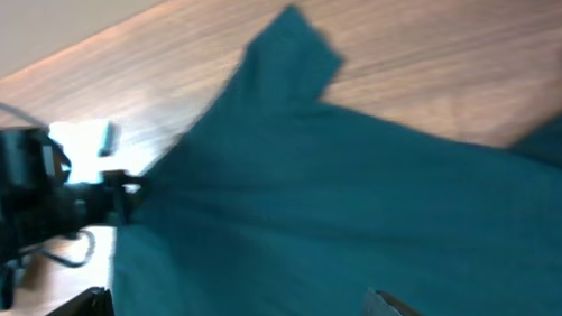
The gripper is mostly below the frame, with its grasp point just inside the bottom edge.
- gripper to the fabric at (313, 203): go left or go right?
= right
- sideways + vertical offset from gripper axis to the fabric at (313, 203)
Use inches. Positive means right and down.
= 3.5, 5.6
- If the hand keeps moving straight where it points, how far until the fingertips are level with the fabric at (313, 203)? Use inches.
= 12.2
